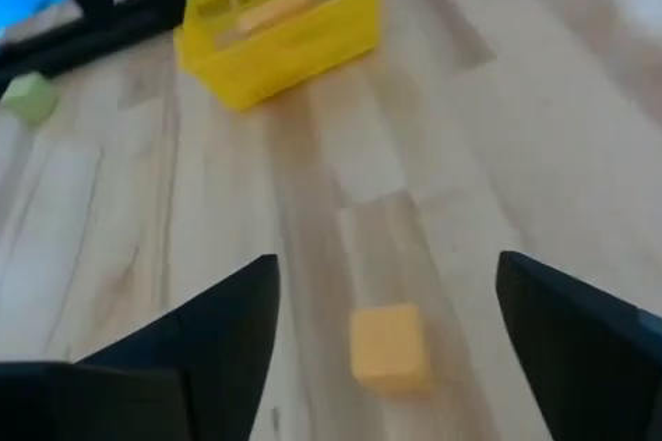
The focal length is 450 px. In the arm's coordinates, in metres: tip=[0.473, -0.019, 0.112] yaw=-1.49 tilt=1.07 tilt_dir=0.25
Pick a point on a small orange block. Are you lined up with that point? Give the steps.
Small orange block: at (388, 350)
Going straight down, the gripper lands at: (445, 404)
Error right in the picture ~ -0.017 m
Error up in the picture ~ 0.013 m
Picture right, in the arm's axes = (cos(yaw), sin(yaw)) = (cos(-1.49), sin(-1.49)) = (0.081, -0.997)
Picture up, in the arm's axes = (-sin(yaw), cos(yaw)) = (0.997, 0.081)
Move = error right * picture right + error up * picture up = -0.017 * (0.081, -0.997) + 0.013 * (0.997, 0.081) = (0.012, 0.018) m
Target = tip + move = (0.473, -0.019) + (0.012, 0.018) = (0.485, -0.001) m
Distance to move = sqrt(0.012**2 + 0.018**2) = 0.022 m
Lined up (within 0.02 m)? 0.022 >= 0.02, so no
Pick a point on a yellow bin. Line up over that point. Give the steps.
Yellow bin: at (252, 67)
Going straight down, the gripper lands at: (445, 404)
Error right in the picture ~ -0.101 m
Error up in the picture ~ 0.220 m
Picture right, in the arm's axes = (cos(yaw), sin(yaw)) = (cos(-1.49), sin(-1.49)) = (0.081, -0.997)
Picture up, in the arm's axes = (-sin(yaw), cos(yaw)) = (0.997, 0.081)
Move = error right * picture right + error up * picture up = -0.101 * (0.081, -0.997) + 0.220 * (0.997, 0.081) = (0.211, 0.119) m
Target = tip + move = (0.473, -0.019) + (0.211, 0.119) = (0.684, 0.100) m
Distance to move = sqrt(0.211**2 + 0.119**2) = 0.242 m
Lined up already (within 0.02 m)? 0.242 >= 0.02, so no
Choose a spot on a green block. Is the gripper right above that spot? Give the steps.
Green block: at (28, 99)
Going straight down, the gripper lands at: (445, 404)
Error right in the picture ~ -0.343 m
Error up in the picture ~ 0.282 m
Picture right, in the arm's axes = (cos(yaw), sin(yaw)) = (cos(-1.49), sin(-1.49)) = (0.081, -0.997)
Picture up, in the arm's axes = (-sin(yaw), cos(yaw)) = (0.997, 0.081)
Move = error right * picture right + error up * picture up = -0.343 * (0.081, -0.997) + 0.282 * (0.997, 0.081) = (0.253, 0.365) m
Target = tip + move = (0.473, -0.019) + (0.253, 0.365) = (0.726, 0.346) m
Distance to move = sqrt(0.253**2 + 0.365**2) = 0.444 m
Lined up (within 0.02 m)? 0.444 >= 0.02, so no
